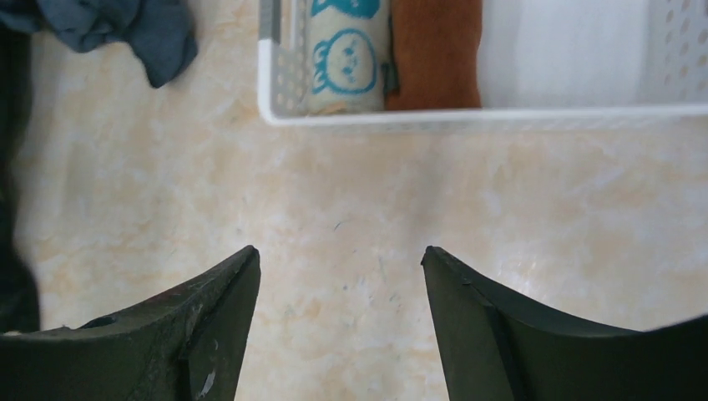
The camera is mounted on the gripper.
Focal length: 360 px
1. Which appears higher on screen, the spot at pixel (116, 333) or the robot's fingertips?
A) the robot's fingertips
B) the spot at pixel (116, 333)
A) the robot's fingertips
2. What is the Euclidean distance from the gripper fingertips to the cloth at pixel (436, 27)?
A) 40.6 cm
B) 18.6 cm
B) 18.6 cm
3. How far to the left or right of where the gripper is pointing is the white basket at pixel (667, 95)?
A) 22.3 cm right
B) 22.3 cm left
A) 22.3 cm right
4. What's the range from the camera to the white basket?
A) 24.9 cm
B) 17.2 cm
A) 24.9 cm
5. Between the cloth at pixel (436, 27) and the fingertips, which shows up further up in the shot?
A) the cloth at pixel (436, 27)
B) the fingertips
A) the cloth at pixel (436, 27)
